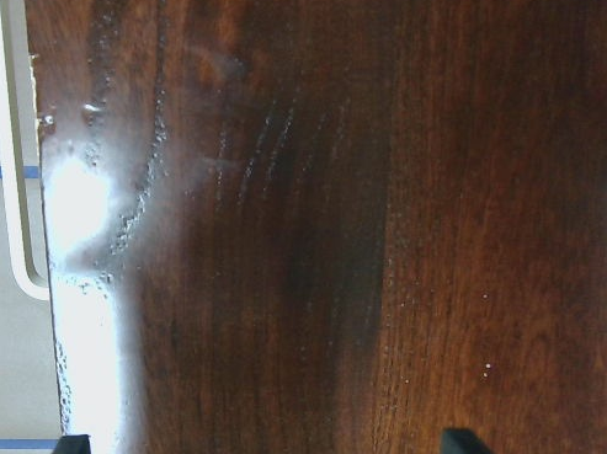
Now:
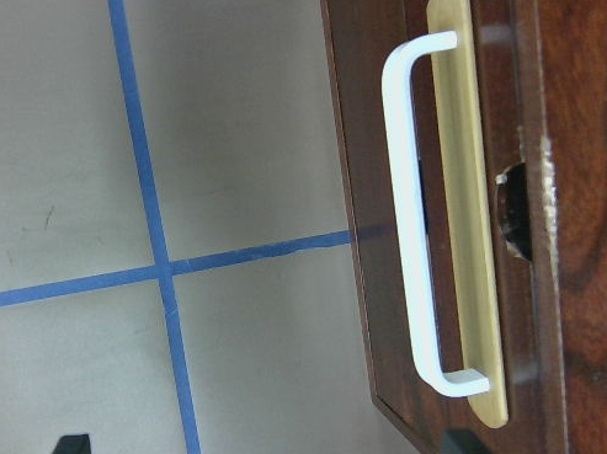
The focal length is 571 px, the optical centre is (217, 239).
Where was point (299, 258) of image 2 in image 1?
hidden
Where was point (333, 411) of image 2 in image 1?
hidden
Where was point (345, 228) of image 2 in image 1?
hidden
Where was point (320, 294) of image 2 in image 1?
hidden
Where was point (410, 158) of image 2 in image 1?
[1, 70]
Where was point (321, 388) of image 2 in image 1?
hidden
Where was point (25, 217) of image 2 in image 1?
out of view
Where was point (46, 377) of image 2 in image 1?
out of view
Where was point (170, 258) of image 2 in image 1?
out of view
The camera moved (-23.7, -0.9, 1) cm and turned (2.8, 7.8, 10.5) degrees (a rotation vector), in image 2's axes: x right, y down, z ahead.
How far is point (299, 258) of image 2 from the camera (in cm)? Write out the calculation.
Match in image 1: hidden, so can't triangulate
Depth ≈ 42.4 cm
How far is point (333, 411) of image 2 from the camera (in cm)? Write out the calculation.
Match in image 1: hidden, so can't triangulate
Depth ≈ 44.8 cm
